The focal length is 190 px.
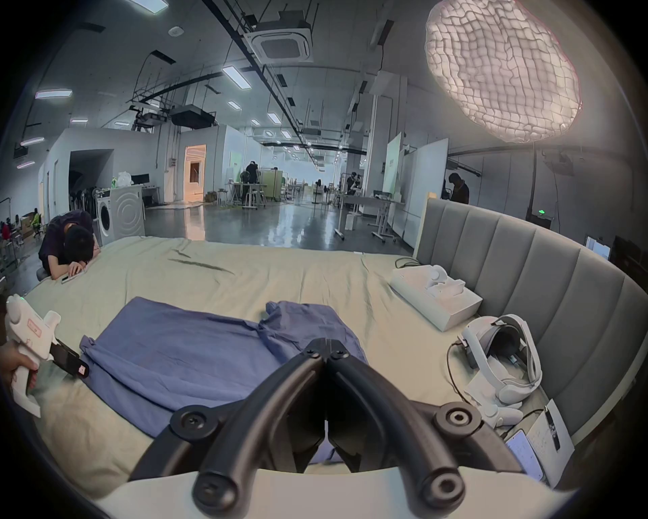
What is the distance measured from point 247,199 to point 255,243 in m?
3.630

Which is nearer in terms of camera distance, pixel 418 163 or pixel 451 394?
pixel 451 394

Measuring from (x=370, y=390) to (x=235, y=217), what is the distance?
15.440 feet

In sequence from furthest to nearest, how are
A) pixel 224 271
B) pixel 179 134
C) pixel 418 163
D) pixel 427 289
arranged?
1. pixel 179 134
2. pixel 418 163
3. pixel 224 271
4. pixel 427 289

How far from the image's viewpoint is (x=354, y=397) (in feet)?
0.208

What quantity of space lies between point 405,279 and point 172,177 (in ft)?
27.379

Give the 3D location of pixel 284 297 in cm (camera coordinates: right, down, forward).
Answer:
(-11.5, 11.1, 55.2)

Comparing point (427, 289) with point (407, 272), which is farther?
point (407, 272)

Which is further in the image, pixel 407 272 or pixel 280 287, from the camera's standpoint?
pixel 407 272

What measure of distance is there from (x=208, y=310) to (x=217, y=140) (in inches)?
297.46

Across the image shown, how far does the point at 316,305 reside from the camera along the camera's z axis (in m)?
0.505

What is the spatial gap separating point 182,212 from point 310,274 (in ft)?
18.325

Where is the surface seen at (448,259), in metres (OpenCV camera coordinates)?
(0.538, -0.002, 0.721)

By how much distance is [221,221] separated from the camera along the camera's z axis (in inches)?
144.50

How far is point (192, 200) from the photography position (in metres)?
6.025

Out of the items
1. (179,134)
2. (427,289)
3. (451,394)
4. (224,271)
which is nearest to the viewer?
(451,394)

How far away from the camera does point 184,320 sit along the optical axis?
0.379 meters

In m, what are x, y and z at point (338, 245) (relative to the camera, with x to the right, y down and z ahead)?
(0.217, -0.218, 2.862)

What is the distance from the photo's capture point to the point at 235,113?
17.751 feet

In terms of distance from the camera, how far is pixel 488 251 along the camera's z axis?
50.0 centimetres

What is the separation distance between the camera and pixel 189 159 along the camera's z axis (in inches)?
223.11

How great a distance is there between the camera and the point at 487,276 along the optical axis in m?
0.493

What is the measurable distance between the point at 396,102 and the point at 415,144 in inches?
60.07
